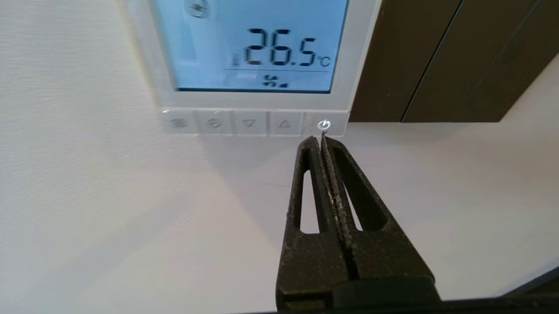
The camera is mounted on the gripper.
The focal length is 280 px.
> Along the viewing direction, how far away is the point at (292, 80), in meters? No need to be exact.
It's roughly 0.11 meters from the lens.
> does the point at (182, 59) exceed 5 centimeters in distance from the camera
Yep.
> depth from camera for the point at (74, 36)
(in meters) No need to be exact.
Approximately 0.11 meters.
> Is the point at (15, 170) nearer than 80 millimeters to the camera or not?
Nope.
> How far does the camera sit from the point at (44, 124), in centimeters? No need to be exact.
About 15 centimeters from the camera.
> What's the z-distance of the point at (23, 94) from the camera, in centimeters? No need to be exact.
13 centimeters or so.
